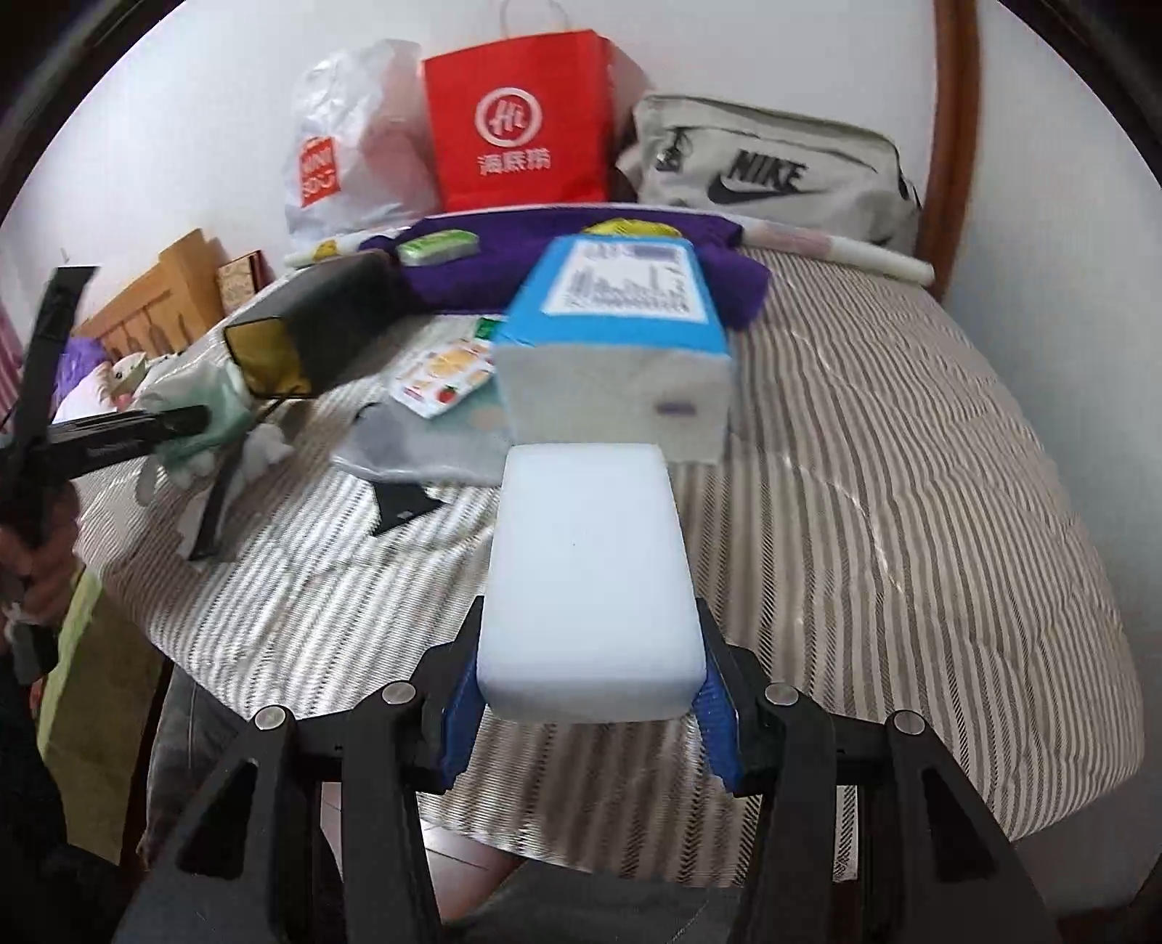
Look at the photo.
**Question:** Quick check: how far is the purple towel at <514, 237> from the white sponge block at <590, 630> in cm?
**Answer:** approx. 46.6 cm

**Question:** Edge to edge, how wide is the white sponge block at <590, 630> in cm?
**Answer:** approx. 4.9 cm

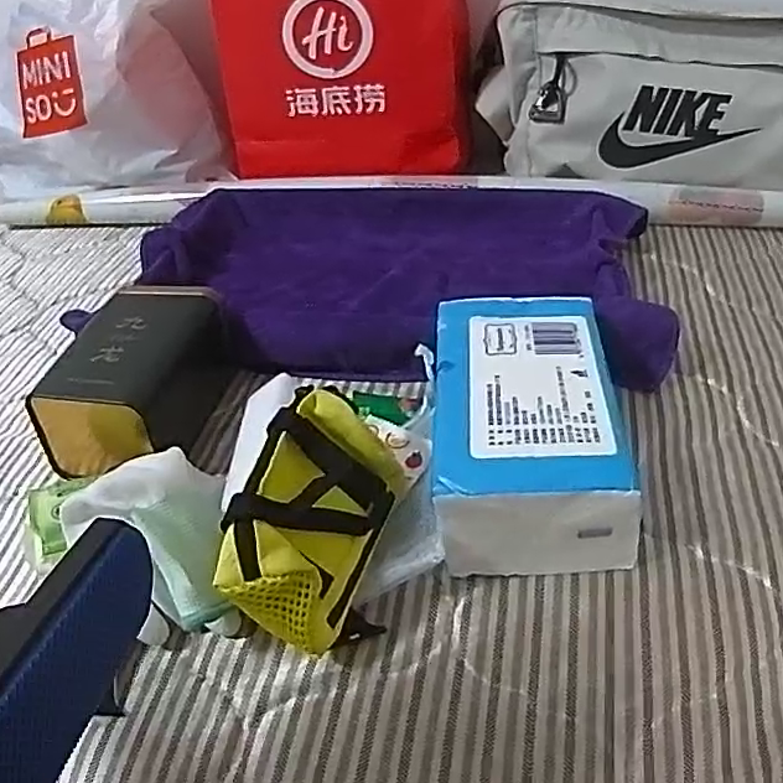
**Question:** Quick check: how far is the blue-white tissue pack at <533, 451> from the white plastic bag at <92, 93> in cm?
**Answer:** approx. 54.9 cm

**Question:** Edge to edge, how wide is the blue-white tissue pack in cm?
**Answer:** approx. 8.7 cm

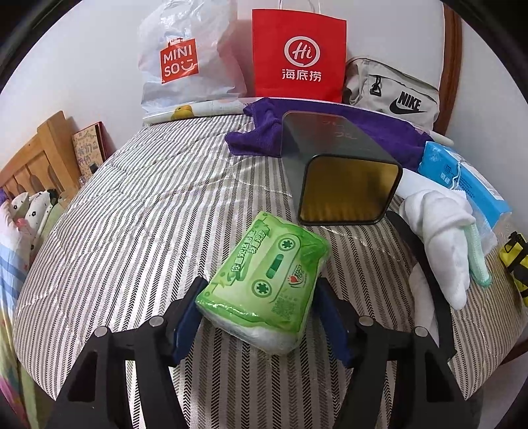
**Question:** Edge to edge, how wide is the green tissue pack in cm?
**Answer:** approx. 4.9 cm

